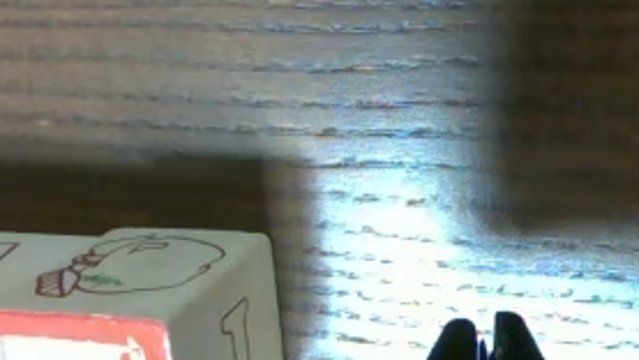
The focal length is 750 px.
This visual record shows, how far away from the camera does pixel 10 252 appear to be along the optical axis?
13.3 centimetres

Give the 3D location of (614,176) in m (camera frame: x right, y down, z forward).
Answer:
(0.043, 0.000, 0.103)

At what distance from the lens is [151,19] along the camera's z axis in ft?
0.41

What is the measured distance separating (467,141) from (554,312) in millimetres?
30

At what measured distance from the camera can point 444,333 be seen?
0.286 feet

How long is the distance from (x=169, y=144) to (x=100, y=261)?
0.069 feet

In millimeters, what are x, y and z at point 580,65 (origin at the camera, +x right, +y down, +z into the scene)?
(37, -16, 100)

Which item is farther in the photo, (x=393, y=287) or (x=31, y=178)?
(x=31, y=178)

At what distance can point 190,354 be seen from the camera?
10.8 centimetres

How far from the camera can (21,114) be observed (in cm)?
13.9

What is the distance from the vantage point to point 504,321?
0.09 meters

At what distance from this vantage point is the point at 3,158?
0.14 metres

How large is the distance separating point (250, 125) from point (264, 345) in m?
0.04

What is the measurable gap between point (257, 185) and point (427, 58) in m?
0.04

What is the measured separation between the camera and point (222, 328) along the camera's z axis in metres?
0.12

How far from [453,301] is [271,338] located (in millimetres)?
31

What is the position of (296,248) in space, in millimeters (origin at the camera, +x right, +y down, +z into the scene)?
(-3, 11, 127)

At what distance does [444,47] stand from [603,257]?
0.04 meters

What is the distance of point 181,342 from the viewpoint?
0.11 metres

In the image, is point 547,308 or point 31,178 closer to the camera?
point 547,308
